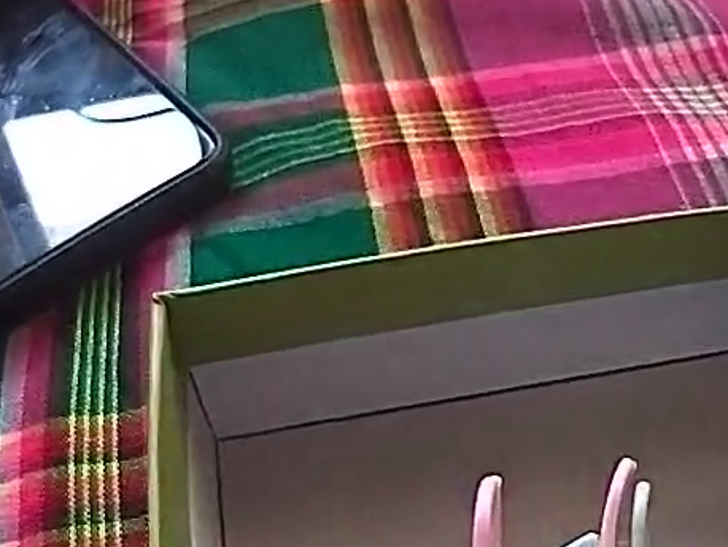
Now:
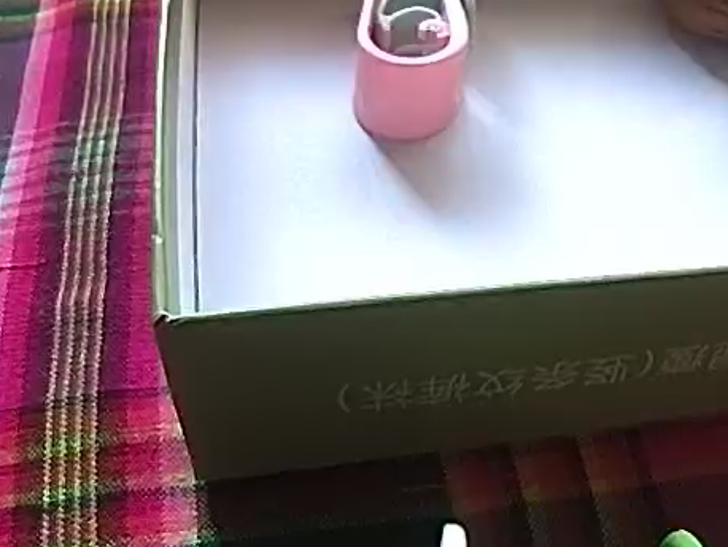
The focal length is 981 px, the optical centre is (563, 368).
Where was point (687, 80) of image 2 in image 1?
out of view
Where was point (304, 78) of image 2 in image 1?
out of view
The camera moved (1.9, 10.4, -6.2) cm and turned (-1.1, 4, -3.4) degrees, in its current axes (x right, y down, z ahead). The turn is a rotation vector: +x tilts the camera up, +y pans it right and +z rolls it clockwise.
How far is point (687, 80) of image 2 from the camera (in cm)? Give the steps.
Match in image 1: out of view, so can't triangulate
Depth by eye ~ 20.8 cm
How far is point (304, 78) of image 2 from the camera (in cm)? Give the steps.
Match in image 1: out of view, so can't triangulate
Depth by eye ~ 18.9 cm
